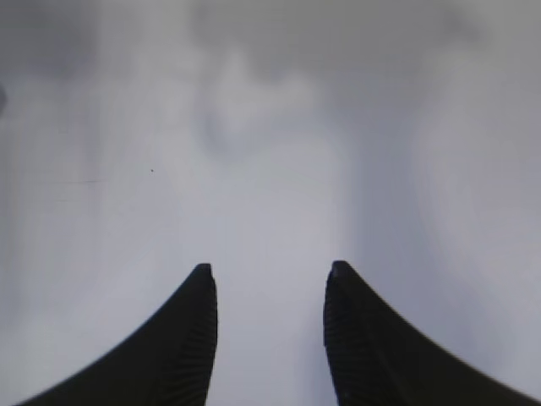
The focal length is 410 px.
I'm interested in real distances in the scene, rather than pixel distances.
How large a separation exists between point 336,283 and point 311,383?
10.04 inches

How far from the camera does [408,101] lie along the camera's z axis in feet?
0.906

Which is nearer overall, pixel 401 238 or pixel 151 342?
pixel 151 342

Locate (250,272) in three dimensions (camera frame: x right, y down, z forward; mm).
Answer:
(-16, 64, 310)

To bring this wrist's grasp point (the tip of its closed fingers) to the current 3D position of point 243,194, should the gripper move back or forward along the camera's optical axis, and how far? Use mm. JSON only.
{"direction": "forward", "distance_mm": 178}

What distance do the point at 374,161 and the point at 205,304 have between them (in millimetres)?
209

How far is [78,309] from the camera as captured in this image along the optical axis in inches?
12.97

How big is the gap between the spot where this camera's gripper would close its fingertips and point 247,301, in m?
0.204

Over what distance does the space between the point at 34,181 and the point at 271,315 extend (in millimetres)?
204

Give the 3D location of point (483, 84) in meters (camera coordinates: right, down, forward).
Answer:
(0.136, -0.066, 0.270)

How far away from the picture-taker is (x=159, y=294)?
0.321m

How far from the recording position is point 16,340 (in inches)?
13.39

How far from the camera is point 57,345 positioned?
13.28 inches

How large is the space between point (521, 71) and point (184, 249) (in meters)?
0.259

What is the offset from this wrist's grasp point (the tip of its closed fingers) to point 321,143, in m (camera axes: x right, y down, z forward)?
(0.035, -0.056, 0.166)

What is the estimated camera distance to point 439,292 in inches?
11.77

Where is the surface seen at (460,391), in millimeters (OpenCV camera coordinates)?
(28, 30, 62)

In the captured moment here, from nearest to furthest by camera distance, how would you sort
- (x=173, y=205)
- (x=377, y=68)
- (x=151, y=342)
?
(x=151, y=342)
(x=377, y=68)
(x=173, y=205)

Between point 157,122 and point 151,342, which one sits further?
point 157,122

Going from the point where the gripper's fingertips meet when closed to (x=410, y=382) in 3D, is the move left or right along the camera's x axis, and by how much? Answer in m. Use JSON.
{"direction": "right", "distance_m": 0.022}

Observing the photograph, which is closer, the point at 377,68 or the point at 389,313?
the point at 389,313

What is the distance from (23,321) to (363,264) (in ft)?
0.898

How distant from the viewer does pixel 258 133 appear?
0.290 m

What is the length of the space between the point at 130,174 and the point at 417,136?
204mm

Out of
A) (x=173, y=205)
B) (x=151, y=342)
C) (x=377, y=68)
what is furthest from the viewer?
(x=173, y=205)

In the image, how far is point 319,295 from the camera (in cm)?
30.8

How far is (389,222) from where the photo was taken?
29.3cm
